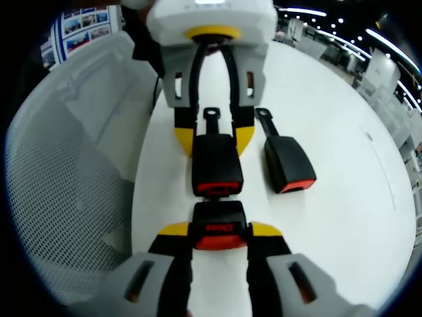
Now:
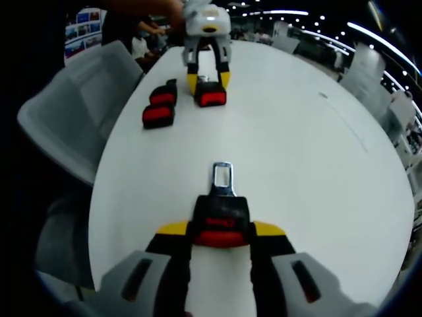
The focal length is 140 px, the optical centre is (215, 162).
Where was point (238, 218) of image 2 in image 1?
on the gripper
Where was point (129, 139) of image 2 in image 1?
hidden
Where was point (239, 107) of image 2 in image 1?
[319, 191]
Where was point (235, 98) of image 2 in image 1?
hidden
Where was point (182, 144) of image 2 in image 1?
hidden
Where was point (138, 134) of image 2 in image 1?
hidden
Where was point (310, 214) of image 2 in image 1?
out of view
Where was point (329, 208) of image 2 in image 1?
out of view
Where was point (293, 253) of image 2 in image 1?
on the gripper
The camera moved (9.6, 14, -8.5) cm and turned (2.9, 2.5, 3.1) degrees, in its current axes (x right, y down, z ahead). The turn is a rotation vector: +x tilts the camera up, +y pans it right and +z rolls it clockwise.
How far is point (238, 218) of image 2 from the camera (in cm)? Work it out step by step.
In image 1: it moves with the camera, so can't triangulate
Estimated depth ≈ 11.1 cm
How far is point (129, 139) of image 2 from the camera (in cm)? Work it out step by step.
In image 1: hidden, so can't triangulate
Estimated depth ≈ 19.4 cm
